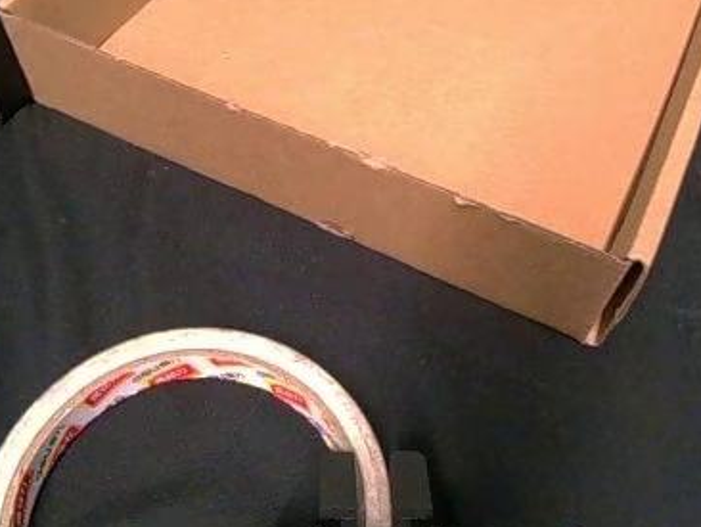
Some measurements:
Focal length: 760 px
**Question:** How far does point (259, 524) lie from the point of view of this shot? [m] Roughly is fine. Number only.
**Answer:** 0.18

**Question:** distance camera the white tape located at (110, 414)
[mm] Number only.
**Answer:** 191

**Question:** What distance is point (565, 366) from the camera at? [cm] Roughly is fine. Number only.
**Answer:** 20

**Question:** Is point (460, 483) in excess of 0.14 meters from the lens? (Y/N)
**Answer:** Y

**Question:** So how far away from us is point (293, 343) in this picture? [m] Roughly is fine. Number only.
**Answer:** 0.20

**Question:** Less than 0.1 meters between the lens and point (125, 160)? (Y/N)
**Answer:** N

